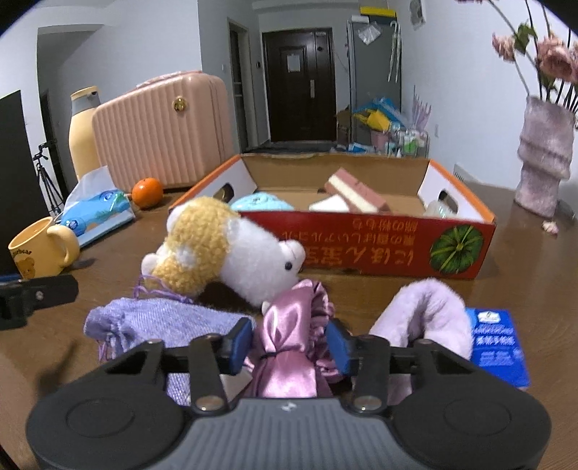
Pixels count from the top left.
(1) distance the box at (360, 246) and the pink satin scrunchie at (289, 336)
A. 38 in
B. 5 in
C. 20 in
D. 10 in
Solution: B.
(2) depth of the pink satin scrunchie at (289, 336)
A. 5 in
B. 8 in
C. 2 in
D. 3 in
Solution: A.
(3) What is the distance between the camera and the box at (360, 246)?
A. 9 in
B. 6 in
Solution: A.
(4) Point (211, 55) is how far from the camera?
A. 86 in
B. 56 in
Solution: A.
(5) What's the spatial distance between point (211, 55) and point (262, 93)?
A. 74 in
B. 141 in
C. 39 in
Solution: A.
